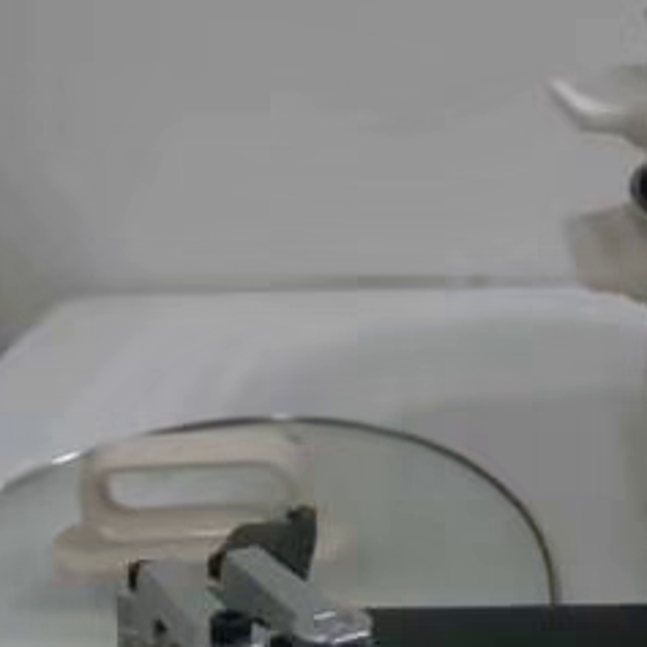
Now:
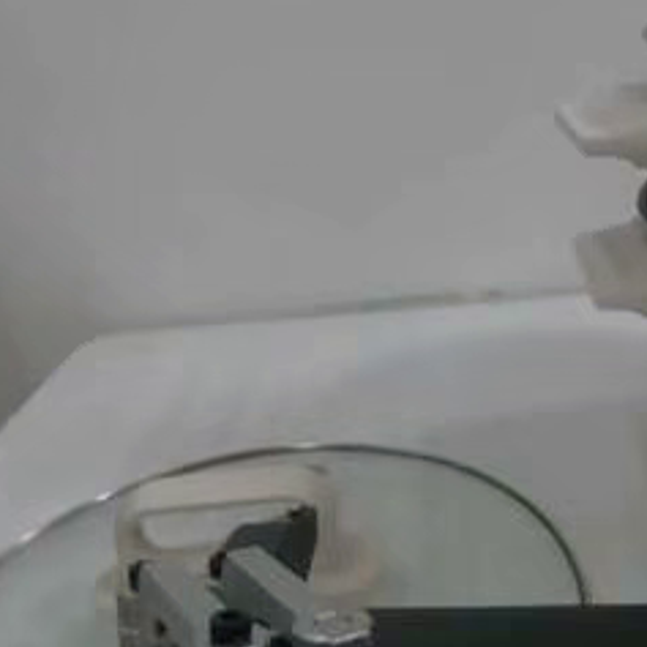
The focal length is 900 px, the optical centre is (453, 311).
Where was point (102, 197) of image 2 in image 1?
[88, 157]
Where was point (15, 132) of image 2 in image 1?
[2, 84]
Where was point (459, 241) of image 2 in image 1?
[448, 223]
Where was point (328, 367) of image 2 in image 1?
[308, 341]
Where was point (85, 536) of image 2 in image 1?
[50, 492]
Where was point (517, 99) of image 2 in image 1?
[514, 83]
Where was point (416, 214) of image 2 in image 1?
[405, 193]
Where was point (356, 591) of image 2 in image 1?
[321, 561]
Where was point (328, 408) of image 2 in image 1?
[305, 381]
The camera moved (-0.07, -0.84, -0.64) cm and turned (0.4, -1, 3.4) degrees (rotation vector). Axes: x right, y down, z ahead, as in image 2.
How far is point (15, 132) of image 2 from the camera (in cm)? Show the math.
Match in image 1: (2, 84)
Lens distortion: small
With the camera's turn undone = (2, 84) rotated by (-0.4, 1, -3.4) degrees = (10, 119)
Parallax in y = 119 - 132 = -13 px
Pixels from centre = 119 - 311 = -192 px
Depth = (focal length · move down - pixels from centre · move ahead) / parallax = (900 · (-0.84) - (-192) · (-0.64)) / (-13) = (-756 - 122.88) / (-13) = -878.88 / (-13) = 67.6 cm
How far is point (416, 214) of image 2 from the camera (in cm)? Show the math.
Match in image 1: (405, 193)
Lens distortion: small
With the camera's turn undone = (405, 193) rotated by (-0.4, 1, -3.4) degrees = (414, 202)
Parallax in y = 202 - 214 = -12 px
Pixels from centre = 202 - 311 = -109 px
Depth = (focal length · move down - pixels from centre · move ahead) / parallax = (900 · (-0.84) - (-109) · (-0.64)) / (-12) = (-756 - 69.76) / (-12) = -825.76 / (-12) = 68.8 cm
